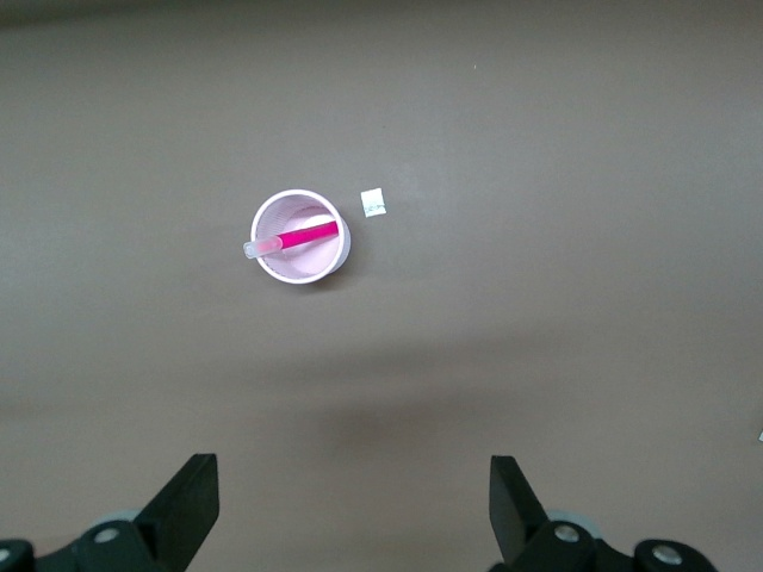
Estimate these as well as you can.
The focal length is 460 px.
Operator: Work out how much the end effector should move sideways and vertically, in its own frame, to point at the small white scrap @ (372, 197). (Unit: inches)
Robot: You'd move 0.2 in left and 5.4 in up.
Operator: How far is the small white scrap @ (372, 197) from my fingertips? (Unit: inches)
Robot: Close to 15.8 in.
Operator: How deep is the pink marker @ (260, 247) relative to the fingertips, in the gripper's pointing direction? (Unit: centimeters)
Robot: 29.1 cm.
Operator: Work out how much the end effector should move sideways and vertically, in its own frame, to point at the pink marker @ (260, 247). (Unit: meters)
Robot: Move the gripper 0.111 m left and 0.080 m up.
